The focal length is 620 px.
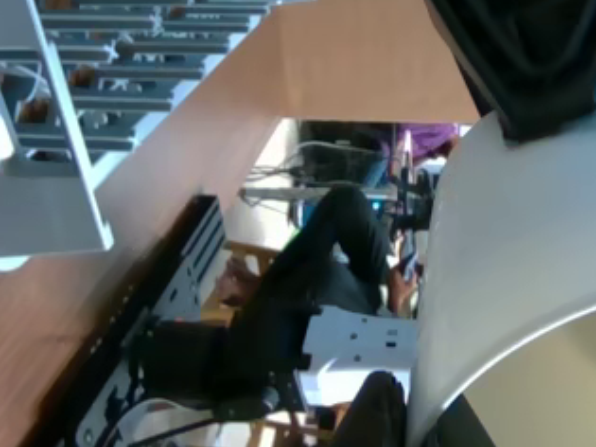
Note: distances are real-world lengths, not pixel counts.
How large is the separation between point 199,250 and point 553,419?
54.3cm

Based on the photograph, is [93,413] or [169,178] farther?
[169,178]

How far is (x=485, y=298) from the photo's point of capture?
7.4cm

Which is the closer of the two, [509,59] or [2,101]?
[509,59]

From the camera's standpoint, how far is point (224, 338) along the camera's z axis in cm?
49.4

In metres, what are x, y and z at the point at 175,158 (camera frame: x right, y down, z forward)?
(-0.116, -0.064, 0.623)

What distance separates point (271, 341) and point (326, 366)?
0.148 feet

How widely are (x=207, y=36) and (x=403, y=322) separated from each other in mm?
301

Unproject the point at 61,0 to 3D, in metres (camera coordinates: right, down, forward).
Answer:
(-0.159, -0.152, 0.440)

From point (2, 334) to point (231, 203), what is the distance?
383 mm

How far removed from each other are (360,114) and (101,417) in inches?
24.23

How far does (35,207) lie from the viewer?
324mm

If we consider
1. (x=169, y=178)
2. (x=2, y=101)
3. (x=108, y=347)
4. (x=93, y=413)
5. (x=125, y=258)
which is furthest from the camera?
(x=169, y=178)

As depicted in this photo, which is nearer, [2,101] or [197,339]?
[2,101]

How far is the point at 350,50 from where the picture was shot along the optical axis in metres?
0.90

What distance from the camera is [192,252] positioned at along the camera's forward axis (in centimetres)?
62.3

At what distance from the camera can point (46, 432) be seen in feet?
1.51

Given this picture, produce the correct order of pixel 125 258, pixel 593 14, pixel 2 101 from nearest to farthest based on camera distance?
pixel 593 14 < pixel 2 101 < pixel 125 258

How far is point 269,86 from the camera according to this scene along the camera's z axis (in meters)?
0.88

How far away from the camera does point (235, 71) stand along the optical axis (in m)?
0.76

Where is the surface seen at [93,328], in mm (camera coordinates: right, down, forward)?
(-154, 80, 511)

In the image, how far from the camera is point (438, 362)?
0.08m

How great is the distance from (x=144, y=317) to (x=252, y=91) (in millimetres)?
377
